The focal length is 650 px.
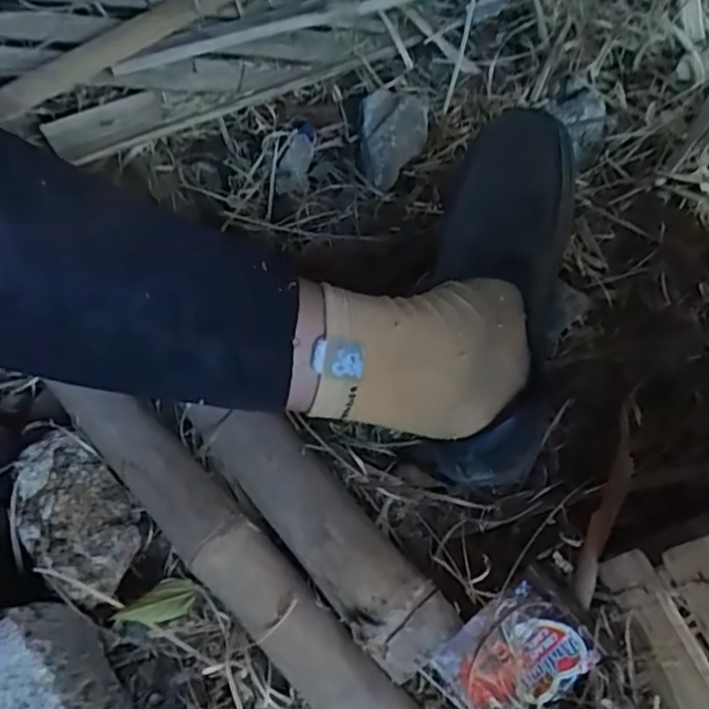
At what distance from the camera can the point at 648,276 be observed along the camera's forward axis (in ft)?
1.718

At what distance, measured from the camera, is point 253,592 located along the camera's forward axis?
403 mm

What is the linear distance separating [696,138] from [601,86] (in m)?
0.099

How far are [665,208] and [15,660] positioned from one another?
1.809 ft

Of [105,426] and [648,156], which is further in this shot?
[648,156]

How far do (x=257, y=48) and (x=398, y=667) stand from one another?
0.499 m

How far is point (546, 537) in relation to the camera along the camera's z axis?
1.431 feet

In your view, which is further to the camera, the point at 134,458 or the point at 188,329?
the point at 134,458

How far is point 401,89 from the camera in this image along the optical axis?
0.598 metres

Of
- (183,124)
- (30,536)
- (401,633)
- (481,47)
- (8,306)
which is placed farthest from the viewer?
(481,47)

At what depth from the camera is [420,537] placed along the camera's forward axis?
1.541 feet

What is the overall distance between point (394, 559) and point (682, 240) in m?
0.346

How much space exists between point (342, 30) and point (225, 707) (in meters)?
0.554

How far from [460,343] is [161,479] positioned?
214 mm

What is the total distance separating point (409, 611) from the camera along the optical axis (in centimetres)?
37.9

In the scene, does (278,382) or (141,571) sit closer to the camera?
(278,382)

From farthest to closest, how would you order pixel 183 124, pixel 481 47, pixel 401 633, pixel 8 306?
pixel 481 47 → pixel 183 124 → pixel 401 633 → pixel 8 306

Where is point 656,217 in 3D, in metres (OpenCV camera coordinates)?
(0.250, -0.113, 0.535)

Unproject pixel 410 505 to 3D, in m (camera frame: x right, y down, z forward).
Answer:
(0.041, 0.109, 0.467)

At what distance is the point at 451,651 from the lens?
0.390 metres

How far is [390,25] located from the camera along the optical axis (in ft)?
1.960

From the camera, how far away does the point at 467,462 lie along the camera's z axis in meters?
0.423

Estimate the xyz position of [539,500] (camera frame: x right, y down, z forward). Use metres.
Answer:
(0.129, 0.102, 0.453)
